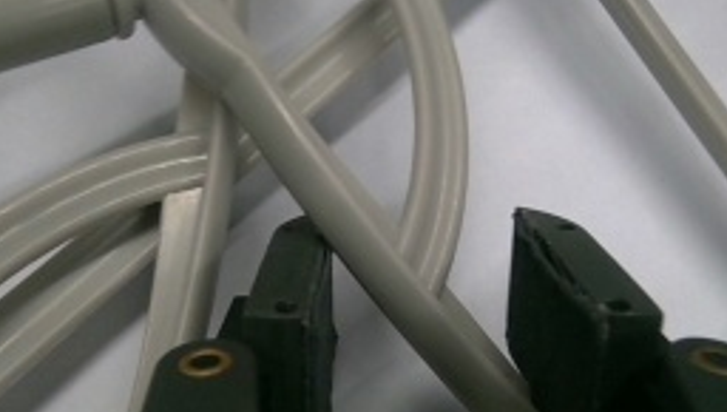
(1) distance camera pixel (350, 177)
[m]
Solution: Maybe 0.077 m.
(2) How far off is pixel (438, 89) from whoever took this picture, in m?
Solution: Around 0.088 m.
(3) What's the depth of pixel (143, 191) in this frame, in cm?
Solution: About 8.1 cm from the camera.
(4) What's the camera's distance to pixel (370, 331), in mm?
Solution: 110 mm or so.
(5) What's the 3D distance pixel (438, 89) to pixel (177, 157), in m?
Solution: I'd say 0.037 m.
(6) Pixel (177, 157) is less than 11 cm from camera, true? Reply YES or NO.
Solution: YES.
